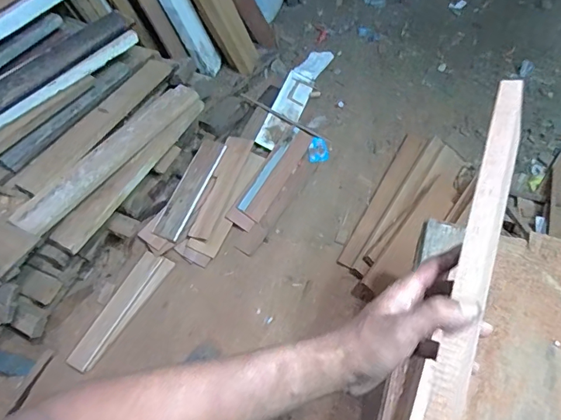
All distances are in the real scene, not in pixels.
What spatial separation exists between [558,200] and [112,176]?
149.6 cm

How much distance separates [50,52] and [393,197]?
1.225 metres

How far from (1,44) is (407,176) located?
56.26 inches

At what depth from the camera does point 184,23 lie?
72.31 inches

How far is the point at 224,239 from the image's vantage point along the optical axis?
64.66 inches

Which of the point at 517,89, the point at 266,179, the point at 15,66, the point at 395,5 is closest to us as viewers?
the point at 517,89

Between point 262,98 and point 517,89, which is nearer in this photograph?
point 517,89

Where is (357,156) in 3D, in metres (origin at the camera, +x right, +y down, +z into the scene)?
(0.317, -0.220, 1.848)

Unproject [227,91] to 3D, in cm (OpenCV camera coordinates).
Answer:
(-23.4, -51.7, 195.8)

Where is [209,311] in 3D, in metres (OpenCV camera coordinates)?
(-0.246, 0.350, 1.549)

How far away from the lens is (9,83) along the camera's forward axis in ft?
4.193

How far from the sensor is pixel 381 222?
162.7 cm

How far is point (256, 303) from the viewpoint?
1.531m

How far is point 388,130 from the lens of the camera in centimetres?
188.1

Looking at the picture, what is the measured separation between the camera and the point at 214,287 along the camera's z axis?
62.43 inches

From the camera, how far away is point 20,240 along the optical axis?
122.7 centimetres

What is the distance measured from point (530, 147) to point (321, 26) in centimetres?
119.5

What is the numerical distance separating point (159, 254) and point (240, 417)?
1330 millimetres

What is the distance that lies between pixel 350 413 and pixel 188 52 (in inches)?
59.75

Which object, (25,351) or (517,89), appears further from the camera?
(25,351)

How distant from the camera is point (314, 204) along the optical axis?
1706 mm

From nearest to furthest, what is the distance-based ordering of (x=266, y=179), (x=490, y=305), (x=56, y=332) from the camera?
1. (x=490, y=305)
2. (x=56, y=332)
3. (x=266, y=179)

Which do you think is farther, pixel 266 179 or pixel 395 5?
pixel 395 5
